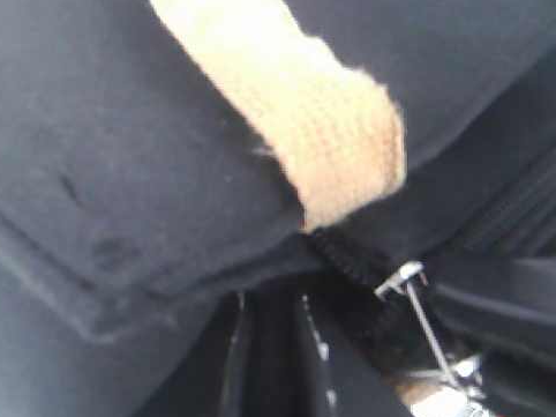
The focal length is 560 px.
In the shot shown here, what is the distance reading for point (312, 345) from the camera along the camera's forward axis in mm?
94

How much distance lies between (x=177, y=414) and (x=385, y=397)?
0.096 feet

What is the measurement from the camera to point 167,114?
12.8 cm

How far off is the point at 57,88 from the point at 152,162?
0.089 feet

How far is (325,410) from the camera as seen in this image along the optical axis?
0.077 meters

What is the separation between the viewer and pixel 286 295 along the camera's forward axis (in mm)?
119

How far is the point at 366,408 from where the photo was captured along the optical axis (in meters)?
0.078

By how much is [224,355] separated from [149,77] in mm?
70

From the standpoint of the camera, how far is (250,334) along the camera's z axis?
0.099m

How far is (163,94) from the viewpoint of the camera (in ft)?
0.424

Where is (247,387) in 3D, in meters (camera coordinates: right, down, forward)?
(-0.005, 0.027, 0.086)

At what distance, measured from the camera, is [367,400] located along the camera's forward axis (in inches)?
3.16

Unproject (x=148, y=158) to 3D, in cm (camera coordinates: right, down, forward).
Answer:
(-2.8, -1.1, 12.2)
